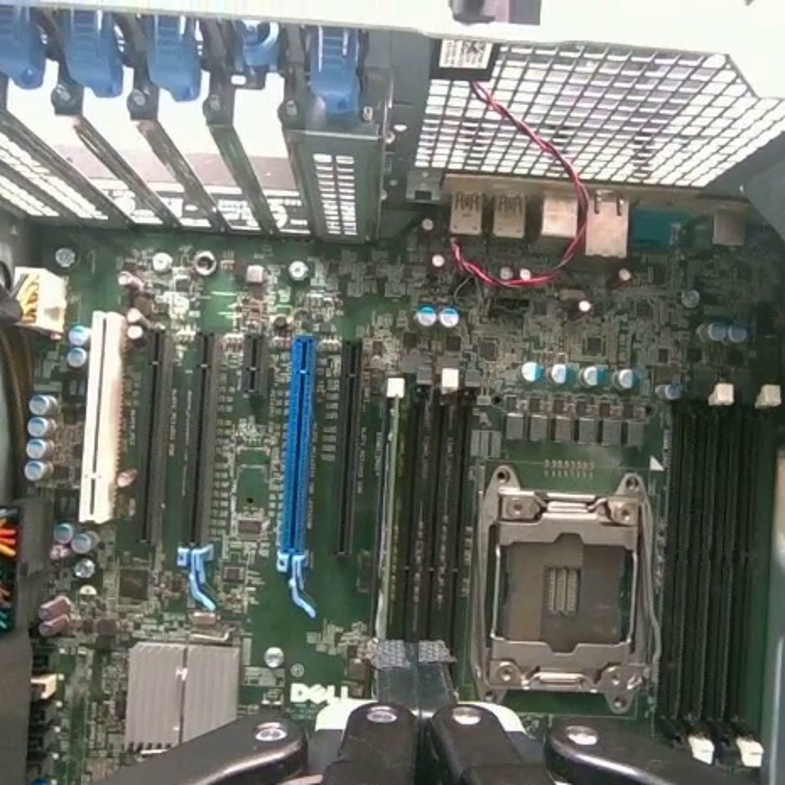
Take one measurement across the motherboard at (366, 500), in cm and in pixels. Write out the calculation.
True size ~ 27.9 cm
Edges: (57, 510), (713, 489)
Apparent size = sqrt((713 - 57)**2 + (510 - 489)**2) = 656 px
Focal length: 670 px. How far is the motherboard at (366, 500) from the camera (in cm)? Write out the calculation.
Distance = focal length * true size / apparent size = 670 * 27.9 / 656 = 28.5 cm
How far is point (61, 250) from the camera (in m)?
0.283
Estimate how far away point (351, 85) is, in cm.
16.9
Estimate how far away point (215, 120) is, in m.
0.179
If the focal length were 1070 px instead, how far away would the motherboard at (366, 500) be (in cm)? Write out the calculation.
Distance = focal length * true size / apparent size = 1070 * 27.9 / 656 = 45.5 cm
